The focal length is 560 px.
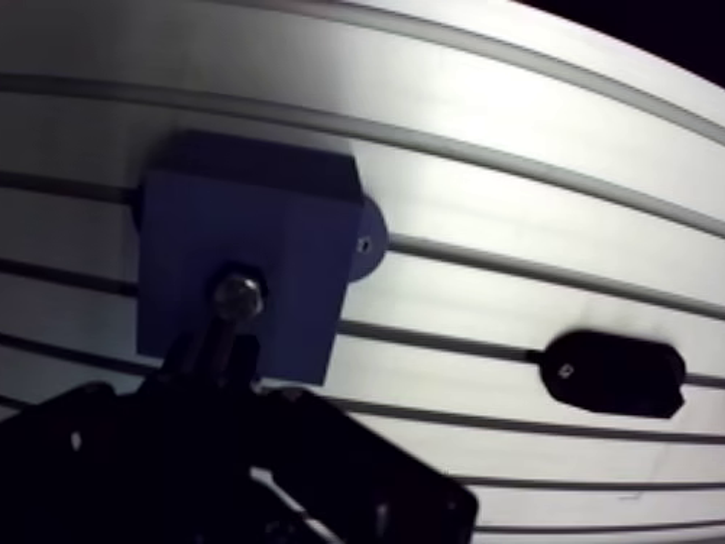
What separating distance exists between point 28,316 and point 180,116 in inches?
5.75

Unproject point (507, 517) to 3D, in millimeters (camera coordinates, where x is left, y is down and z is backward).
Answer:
(-106, 174, -360)

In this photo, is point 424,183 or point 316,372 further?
point 424,183

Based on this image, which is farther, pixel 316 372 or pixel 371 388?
pixel 371 388

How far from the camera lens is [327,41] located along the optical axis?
22.3 cm

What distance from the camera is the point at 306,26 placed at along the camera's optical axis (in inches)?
8.64

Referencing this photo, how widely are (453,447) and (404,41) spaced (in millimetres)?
233

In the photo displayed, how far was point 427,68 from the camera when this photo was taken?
9.07 inches

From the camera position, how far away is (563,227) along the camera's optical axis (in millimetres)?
266

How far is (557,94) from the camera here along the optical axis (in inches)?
9.37

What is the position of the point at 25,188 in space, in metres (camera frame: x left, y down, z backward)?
(0.168, -0.043, -0.240)

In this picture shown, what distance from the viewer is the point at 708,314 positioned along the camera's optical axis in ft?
0.985

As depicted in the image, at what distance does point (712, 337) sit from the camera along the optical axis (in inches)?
12.01

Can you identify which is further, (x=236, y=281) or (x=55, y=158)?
(x=55, y=158)

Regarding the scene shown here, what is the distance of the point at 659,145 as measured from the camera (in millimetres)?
250

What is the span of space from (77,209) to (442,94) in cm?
18.2

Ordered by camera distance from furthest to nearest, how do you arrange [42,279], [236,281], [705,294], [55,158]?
1. [705,294]
2. [42,279]
3. [55,158]
4. [236,281]

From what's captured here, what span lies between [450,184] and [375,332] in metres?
0.088

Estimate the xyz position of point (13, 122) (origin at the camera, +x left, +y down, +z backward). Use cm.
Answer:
(16.7, -7.5, -22.3)

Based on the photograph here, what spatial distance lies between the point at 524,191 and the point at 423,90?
69mm

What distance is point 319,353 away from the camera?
20.6cm

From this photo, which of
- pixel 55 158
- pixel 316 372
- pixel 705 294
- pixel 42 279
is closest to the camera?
pixel 316 372

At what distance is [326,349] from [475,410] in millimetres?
143
